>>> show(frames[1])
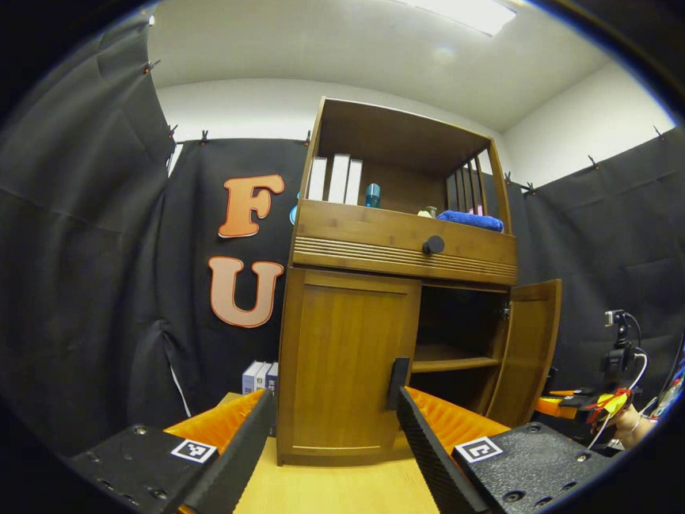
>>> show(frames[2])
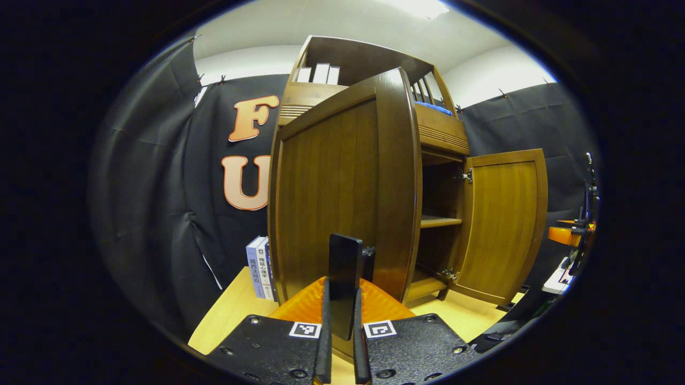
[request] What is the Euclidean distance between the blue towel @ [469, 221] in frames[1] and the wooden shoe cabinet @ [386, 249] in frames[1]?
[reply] 0.9 ft
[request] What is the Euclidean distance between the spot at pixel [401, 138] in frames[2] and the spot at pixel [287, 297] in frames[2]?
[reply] 1.4 ft
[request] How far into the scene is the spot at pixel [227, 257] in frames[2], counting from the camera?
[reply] 2.7 ft
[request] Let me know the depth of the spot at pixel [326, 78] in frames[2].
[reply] 1.4 ft
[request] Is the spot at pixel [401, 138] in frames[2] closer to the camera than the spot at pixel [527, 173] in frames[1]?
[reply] yes
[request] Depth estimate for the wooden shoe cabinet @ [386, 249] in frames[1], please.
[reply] 1.7 ft
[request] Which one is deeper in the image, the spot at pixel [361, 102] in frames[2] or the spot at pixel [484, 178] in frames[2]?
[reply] the spot at pixel [484, 178] in frames[2]
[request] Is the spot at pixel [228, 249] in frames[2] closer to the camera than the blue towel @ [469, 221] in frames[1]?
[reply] no
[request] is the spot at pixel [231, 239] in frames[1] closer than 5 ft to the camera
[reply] yes
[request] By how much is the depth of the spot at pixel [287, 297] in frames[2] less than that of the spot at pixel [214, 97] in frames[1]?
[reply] 5.8 ft
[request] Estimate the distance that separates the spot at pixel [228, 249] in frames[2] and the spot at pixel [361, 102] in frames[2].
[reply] 3.6 ft
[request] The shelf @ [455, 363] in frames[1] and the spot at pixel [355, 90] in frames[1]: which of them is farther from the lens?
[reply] the spot at pixel [355, 90] in frames[1]
